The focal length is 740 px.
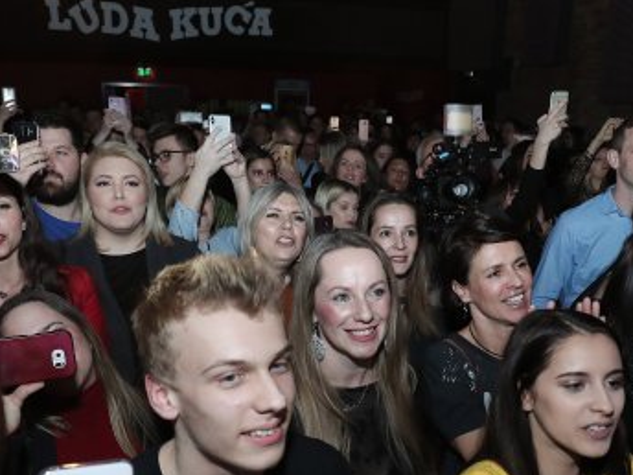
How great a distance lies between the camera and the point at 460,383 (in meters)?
2.37

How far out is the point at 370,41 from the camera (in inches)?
527

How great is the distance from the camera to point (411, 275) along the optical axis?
344 centimetres

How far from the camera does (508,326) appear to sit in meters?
2.56

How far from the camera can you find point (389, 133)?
1064 cm

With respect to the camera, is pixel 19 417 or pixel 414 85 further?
pixel 414 85

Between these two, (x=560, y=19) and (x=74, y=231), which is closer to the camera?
(x=74, y=231)

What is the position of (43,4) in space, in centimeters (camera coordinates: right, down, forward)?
(-420, -354, 1226)

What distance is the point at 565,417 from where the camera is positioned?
168 centimetres

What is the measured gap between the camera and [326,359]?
243 cm

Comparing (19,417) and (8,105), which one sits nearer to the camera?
(19,417)

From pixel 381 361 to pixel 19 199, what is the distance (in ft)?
4.97

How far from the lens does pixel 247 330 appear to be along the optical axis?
154 centimetres

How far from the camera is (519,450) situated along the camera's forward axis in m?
1.73

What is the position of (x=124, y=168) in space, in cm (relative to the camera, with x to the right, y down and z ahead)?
(-85, -29, 342)

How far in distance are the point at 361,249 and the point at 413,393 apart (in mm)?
536

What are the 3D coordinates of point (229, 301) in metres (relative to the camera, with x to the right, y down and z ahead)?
(-0.18, 0.14, 1.57)

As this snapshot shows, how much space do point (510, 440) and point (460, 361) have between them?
2.25 ft

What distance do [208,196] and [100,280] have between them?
1970 mm

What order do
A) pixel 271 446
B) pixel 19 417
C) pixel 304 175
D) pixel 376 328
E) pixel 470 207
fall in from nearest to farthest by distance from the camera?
pixel 271 446 → pixel 19 417 → pixel 376 328 → pixel 470 207 → pixel 304 175

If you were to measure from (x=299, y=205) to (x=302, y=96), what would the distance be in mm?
13395

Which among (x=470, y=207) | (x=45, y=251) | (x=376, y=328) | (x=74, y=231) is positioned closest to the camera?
(x=376, y=328)

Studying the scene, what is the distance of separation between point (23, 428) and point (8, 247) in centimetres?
93
